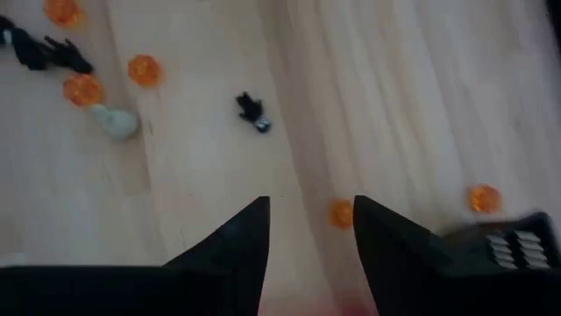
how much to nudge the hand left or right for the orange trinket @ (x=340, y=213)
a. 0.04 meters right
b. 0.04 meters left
a
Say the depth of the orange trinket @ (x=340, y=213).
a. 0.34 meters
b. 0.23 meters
b
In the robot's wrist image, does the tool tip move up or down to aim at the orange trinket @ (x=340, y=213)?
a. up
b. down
b
